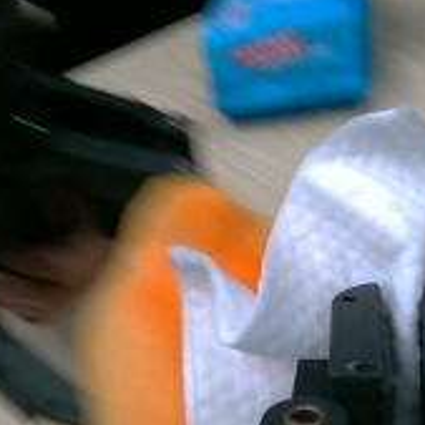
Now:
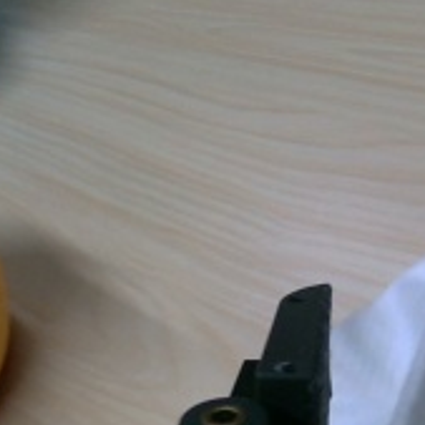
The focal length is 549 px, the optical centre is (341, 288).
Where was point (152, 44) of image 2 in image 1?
out of view
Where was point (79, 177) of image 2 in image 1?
out of view
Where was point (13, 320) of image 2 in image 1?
out of view
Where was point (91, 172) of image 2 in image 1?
out of view
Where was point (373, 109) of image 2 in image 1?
out of view
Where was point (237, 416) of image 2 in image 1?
on the gripper
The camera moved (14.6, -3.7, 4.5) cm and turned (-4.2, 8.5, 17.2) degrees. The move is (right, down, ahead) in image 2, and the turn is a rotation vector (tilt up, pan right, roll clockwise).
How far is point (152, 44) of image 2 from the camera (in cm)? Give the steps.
In image 1: out of view, so can't triangulate
Depth by eye ≈ 32.9 cm
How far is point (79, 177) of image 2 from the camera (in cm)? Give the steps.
In image 1: out of view, so can't triangulate
Depth by eye ≈ 27.1 cm
